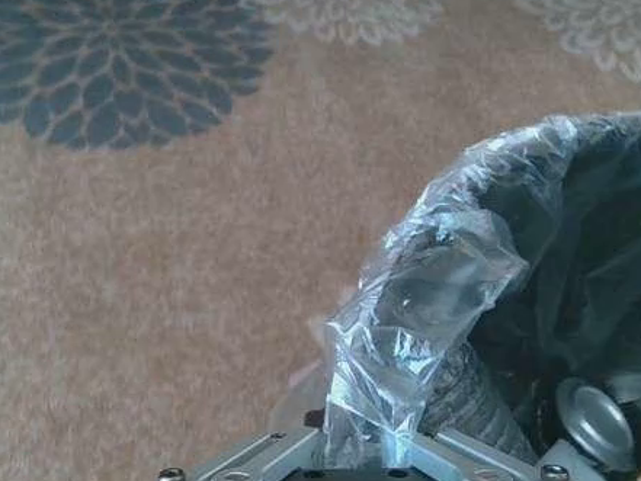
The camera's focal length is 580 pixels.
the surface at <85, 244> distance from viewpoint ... 20.5 in
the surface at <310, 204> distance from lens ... 23.5 in
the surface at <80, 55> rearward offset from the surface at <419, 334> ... 19.4 in
